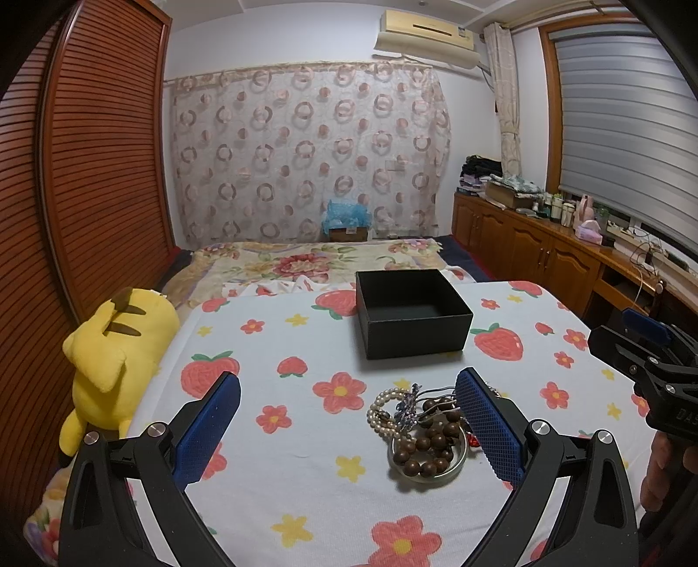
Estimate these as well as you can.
The depth of the point at <484, 220> is 6.0 ft.
The depth of the point at <525, 309> is 1.3 ft.
The depth of the point at <385, 348> is 1.0 ft.
The depth of the point at <281, 239> is 7.1 ft.
The depth of the point at <204, 251> is 4.2 ft.
The depth of the point at <525, 286> is 1.5 ft.
